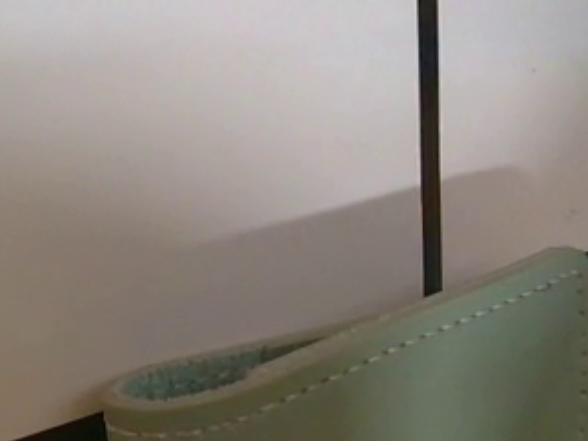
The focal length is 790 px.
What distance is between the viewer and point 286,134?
97 millimetres

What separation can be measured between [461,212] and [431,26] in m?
0.027

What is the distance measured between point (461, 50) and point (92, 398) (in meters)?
0.070

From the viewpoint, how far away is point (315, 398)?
85mm

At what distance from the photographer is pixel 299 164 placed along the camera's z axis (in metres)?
0.099

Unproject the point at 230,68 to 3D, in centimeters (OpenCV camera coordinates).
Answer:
(-0.7, -1.7, 9.1)

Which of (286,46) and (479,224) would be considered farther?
(479,224)

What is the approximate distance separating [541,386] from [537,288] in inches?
0.57

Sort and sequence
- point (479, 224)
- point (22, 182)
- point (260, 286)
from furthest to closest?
point (479, 224) → point (260, 286) → point (22, 182)

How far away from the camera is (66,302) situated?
3.19 inches

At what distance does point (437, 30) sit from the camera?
4.41 inches

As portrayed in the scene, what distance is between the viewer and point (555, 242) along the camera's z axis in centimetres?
13.5

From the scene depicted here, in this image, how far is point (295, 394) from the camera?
3.27 inches

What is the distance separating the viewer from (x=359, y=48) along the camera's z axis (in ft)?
0.339

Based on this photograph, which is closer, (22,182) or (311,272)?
(22,182)

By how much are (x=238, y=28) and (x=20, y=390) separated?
0.153ft

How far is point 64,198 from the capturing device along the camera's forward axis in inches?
3.15

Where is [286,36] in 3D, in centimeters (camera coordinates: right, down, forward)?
(-0.1, -2.1, 9.6)

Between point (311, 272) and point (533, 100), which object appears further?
point (533, 100)

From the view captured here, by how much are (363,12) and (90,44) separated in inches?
1.49

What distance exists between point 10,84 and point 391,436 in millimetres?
57

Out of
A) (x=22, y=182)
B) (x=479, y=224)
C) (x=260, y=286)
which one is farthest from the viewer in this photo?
(x=479, y=224)

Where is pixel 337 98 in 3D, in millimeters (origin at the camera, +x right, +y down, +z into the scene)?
(5, -15, 102)
